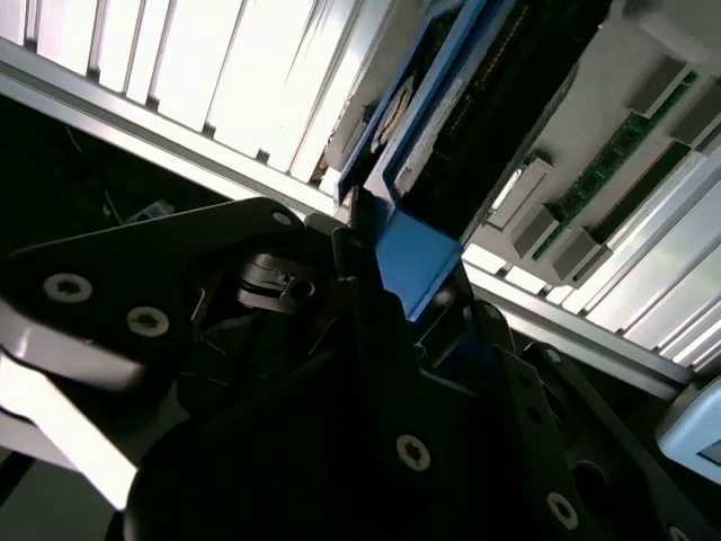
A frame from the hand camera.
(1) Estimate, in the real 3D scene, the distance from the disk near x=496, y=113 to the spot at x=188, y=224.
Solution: The distance is about 3.4 inches.
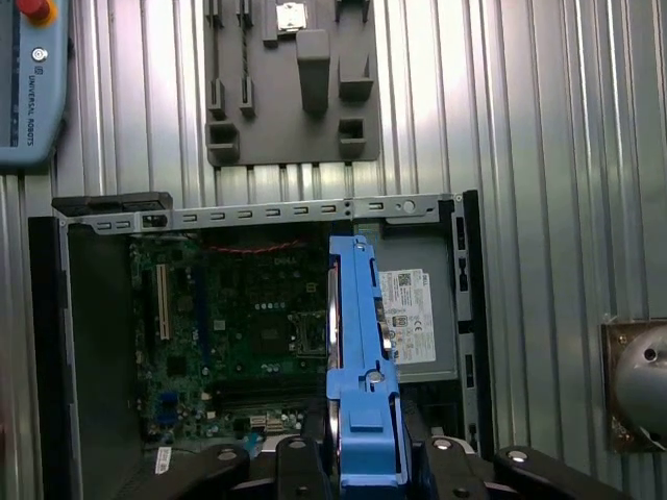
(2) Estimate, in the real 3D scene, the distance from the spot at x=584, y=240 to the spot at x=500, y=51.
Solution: The distance is about 10.1 inches.
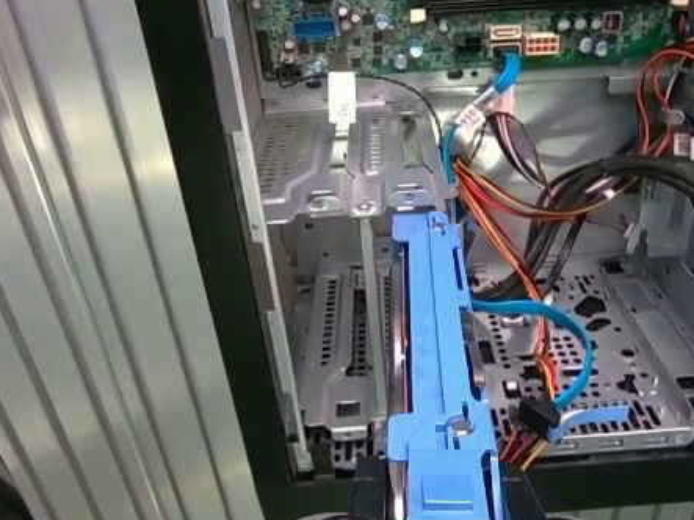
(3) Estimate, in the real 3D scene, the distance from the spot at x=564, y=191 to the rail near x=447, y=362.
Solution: The distance is about 8.3 inches.
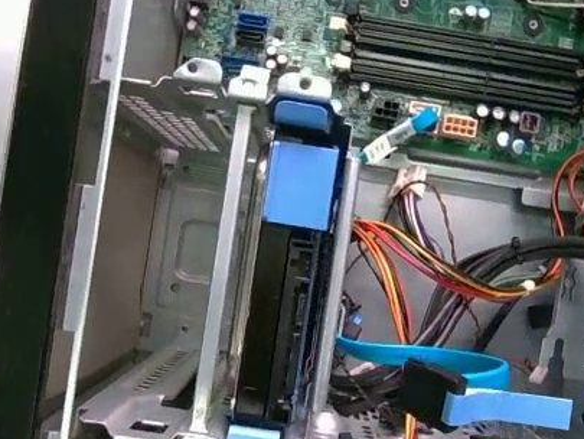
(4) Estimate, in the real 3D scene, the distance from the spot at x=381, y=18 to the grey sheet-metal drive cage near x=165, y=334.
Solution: The distance is about 8.7 inches.
